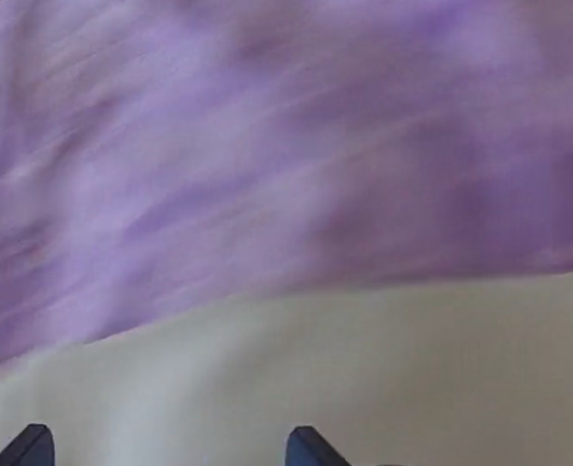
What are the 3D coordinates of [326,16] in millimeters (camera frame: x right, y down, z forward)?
(30, -145, 416)

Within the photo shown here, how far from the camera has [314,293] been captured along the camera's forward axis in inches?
10.20

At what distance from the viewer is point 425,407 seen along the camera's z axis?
0.222 metres

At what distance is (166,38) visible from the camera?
44.2 centimetres

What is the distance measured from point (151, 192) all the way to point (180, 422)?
0.146 metres

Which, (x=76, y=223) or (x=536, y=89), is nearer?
(x=536, y=89)

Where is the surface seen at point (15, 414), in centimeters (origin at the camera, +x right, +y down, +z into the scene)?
(-13.9, 9.4, 30.3)

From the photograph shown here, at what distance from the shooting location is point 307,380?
235mm

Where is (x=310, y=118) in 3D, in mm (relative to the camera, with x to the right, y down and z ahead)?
(13, -58, 325)

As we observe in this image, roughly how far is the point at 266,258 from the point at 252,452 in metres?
0.088

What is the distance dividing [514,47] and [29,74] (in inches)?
13.87

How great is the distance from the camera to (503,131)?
0.993ft

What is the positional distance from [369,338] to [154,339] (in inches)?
3.80

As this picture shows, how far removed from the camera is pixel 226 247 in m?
0.293

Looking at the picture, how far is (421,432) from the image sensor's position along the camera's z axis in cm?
21.6

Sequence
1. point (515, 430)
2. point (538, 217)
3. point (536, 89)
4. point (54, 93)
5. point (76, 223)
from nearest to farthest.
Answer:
point (515, 430)
point (538, 217)
point (536, 89)
point (76, 223)
point (54, 93)

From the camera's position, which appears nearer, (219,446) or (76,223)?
(219,446)

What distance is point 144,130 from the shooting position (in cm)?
38.3

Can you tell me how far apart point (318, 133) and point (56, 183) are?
0.580 ft

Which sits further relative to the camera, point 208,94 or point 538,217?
point 208,94

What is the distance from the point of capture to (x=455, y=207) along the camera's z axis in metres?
0.283

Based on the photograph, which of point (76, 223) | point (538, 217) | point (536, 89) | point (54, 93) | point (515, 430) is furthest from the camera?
point (54, 93)

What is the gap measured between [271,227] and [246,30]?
0.185 metres
